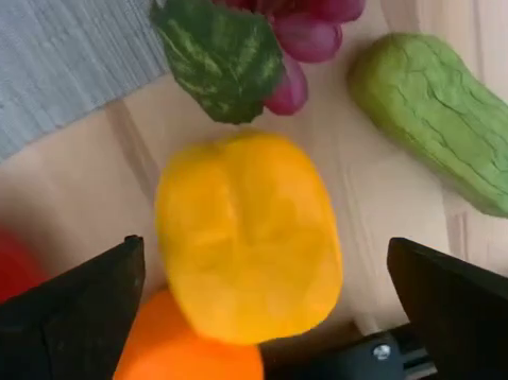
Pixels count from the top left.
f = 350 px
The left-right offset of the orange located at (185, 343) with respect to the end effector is 34 mm to the left.
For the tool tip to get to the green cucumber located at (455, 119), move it 75 mm to the right, 35 mm up and 42 mm forward.
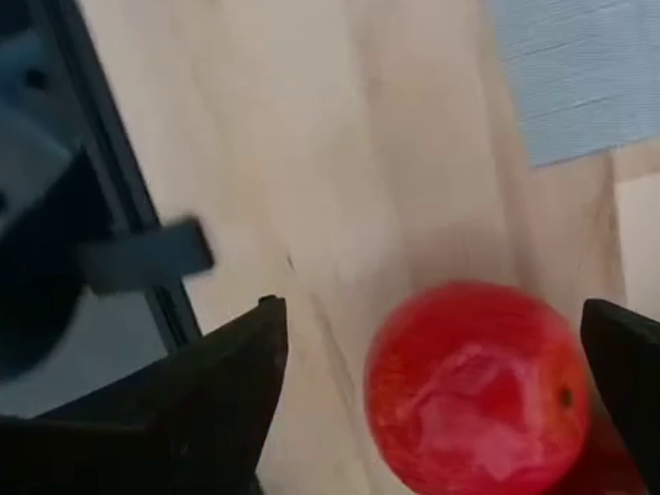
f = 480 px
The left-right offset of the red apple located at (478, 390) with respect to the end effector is 14 mm to the right.
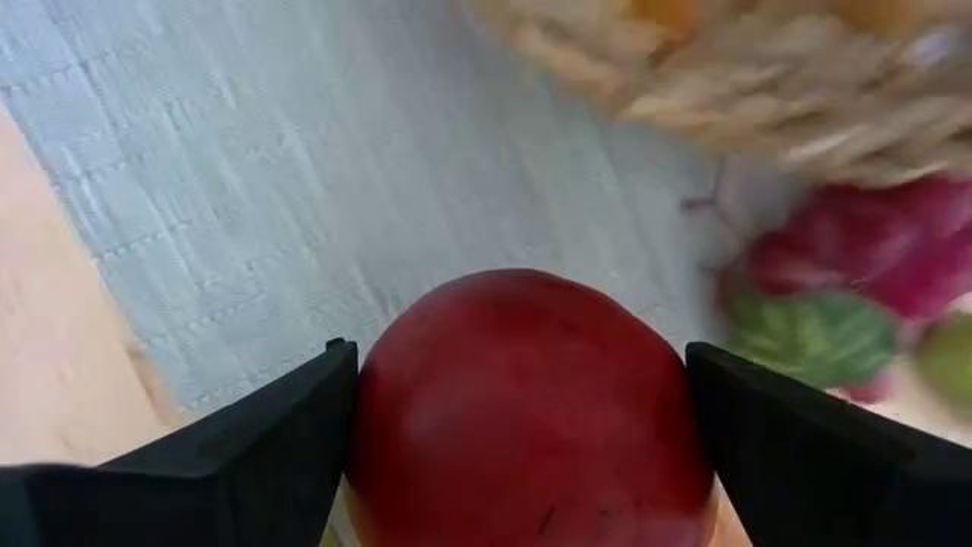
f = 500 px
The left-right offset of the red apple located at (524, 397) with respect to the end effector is 3 mm to the left.
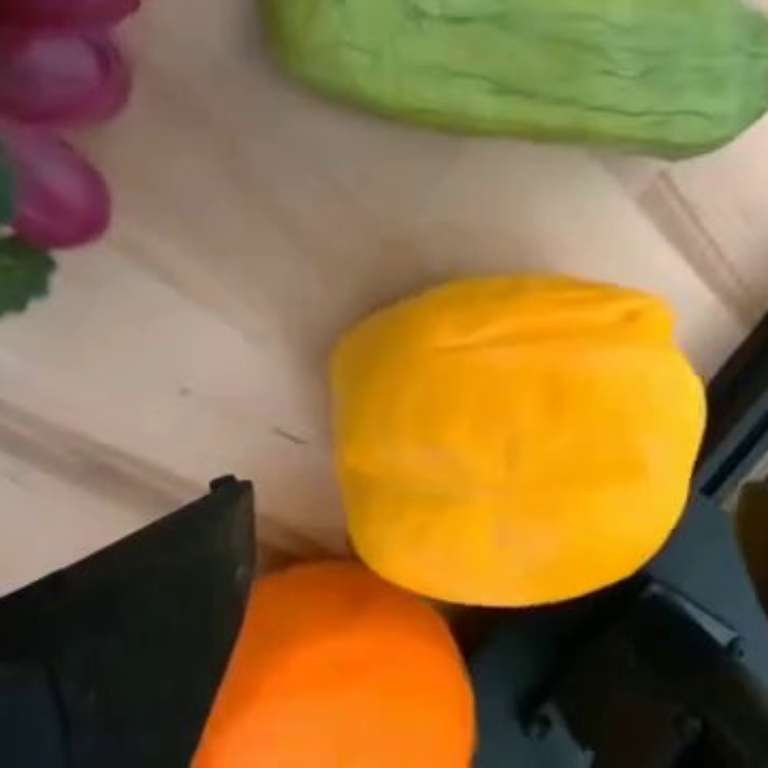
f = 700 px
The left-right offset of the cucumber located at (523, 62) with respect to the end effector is 5 mm to the right.
